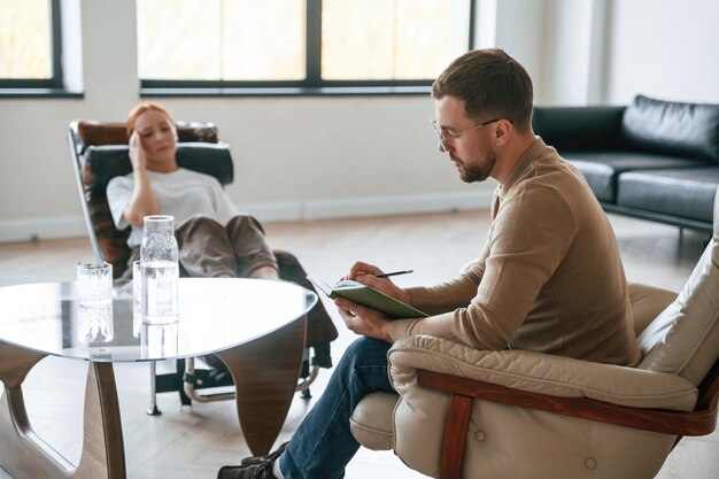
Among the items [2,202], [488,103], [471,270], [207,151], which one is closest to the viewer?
[488,103]

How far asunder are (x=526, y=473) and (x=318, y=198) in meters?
5.01

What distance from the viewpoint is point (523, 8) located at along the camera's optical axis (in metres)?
7.61

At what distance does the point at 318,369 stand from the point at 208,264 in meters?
0.53

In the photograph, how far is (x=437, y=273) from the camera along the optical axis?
5461 mm

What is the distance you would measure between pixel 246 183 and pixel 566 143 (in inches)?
82.6

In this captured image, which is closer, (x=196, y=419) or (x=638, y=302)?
(x=638, y=302)

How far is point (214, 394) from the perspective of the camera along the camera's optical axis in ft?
11.2

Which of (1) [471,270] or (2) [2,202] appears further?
(2) [2,202]

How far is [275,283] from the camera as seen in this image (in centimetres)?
331

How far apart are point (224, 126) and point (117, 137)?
2278 mm

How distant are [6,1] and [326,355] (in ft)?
12.0

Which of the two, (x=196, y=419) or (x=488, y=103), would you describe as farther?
(x=196, y=419)

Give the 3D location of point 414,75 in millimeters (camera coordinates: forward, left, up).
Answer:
(7523, -399, 1200)

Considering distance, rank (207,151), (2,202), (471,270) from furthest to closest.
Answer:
1. (2,202)
2. (207,151)
3. (471,270)

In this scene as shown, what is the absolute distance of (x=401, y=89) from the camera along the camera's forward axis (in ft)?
24.2

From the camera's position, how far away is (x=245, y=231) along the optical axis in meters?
3.83

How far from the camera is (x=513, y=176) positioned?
7.53 ft

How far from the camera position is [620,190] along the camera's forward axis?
19.6 ft

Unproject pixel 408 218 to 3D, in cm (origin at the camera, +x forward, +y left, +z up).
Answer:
(711, -34, 14)

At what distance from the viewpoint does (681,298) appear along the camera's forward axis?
2268mm

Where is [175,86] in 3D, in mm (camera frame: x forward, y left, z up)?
(6668, 1194, 989)

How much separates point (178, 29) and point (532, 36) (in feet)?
8.80
